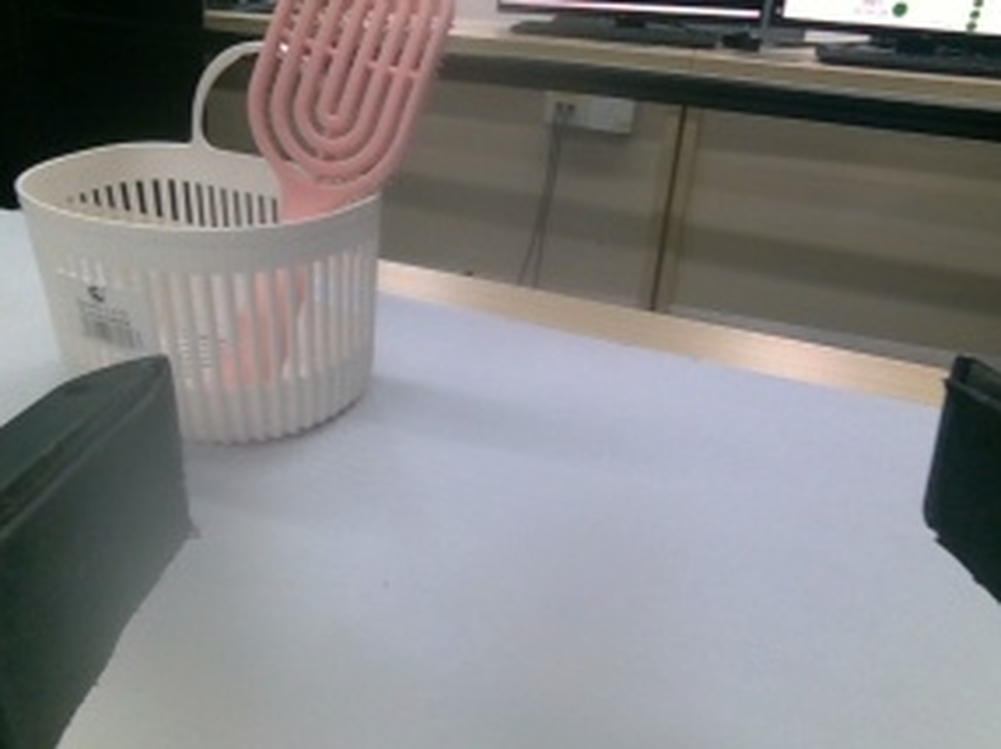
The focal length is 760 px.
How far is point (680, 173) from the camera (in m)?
1.443
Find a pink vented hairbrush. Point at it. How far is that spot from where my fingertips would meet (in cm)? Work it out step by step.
Where the fingertips would meet: pixel (545, 372), depth: about 11.2 cm
Pink vented hairbrush: pixel (365, 8), depth: about 32.5 cm
Forward = object depth - fingertip depth = 32.5 - 11.2 = 21.3 cm
Right of the fingertips: about -6.0 cm
Down from the fingertips: about -14.3 cm
Straight-line distance = sqrt(forward^2 + right^2 + down^2) = sqrt(21.3^2 + (-6.0)^2 + (-14.3)^2) = 26.3 cm
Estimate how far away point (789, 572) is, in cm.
27.0
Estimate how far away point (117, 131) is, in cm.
148.9
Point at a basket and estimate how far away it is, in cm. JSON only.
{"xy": [215, 285], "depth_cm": 28.8}
